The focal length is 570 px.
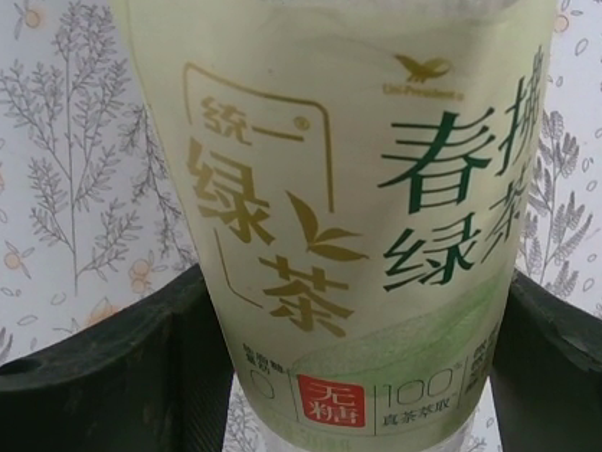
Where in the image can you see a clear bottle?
(333, 176)

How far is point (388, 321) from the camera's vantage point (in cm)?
8.7

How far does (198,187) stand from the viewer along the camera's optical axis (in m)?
0.083

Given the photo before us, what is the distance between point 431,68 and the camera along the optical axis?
0.059m

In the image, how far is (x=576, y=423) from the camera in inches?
3.15

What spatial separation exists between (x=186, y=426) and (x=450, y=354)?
4.8cm

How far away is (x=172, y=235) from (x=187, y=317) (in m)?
0.210

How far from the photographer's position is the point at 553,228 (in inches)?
10.24

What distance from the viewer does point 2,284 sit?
13.26 inches

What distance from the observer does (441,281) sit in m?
0.083

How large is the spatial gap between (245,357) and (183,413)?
0.050 feet

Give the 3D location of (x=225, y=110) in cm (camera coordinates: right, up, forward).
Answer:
(-0.9, 1.4, 6.9)

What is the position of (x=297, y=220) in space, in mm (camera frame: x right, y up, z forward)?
(0, 1, 76)

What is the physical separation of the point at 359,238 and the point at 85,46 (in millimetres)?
267

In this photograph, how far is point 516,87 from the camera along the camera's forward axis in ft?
0.220

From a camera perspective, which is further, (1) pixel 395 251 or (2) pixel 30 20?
(2) pixel 30 20

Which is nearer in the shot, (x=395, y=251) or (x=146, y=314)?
(x=395, y=251)

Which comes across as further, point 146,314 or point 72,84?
point 72,84
